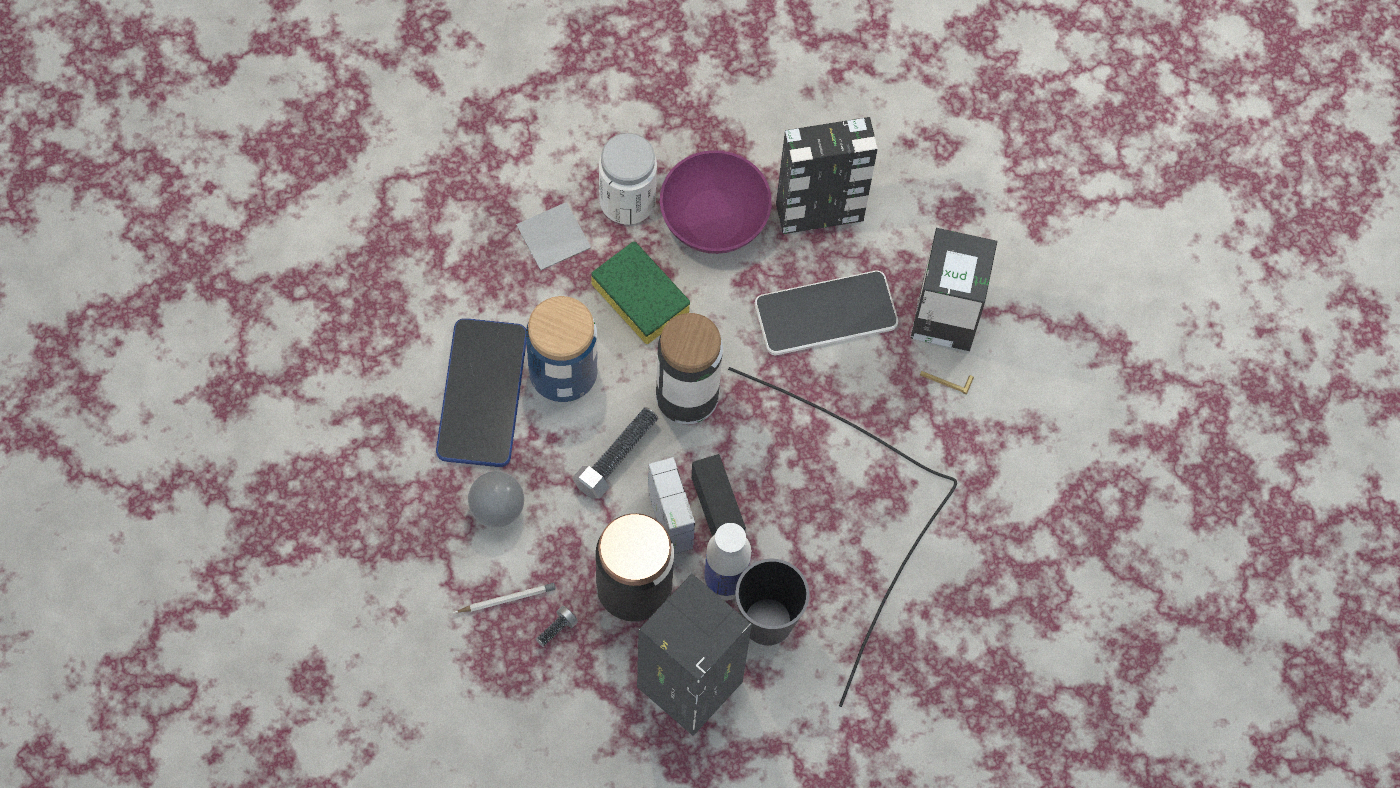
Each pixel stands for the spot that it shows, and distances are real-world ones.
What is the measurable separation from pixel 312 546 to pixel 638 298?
1.382ft

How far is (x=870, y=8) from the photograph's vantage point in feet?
9.717

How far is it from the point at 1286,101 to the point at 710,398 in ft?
2.423

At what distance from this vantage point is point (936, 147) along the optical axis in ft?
9.511

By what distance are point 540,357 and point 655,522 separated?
215 millimetres

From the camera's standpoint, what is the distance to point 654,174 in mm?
2781

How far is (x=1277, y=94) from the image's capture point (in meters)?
2.936

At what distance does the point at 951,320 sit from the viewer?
9.020ft

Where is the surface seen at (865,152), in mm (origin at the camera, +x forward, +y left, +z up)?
(2710, -167, 243)

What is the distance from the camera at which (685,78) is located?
9.586ft

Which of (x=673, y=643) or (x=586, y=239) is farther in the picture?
(x=586, y=239)

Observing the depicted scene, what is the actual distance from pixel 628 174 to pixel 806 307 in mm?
236

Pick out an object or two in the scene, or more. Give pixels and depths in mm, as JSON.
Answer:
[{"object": "box", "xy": [671, 503], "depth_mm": 2649}, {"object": "sponge", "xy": [639, 291], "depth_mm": 2793}]

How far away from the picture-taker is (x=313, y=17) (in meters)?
2.937

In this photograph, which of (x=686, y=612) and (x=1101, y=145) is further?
(x=1101, y=145)

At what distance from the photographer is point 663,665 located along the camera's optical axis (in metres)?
2.516

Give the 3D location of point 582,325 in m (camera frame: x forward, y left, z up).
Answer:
(2.675, 0.117, 0.068)

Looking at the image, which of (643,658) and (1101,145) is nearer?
(643,658)
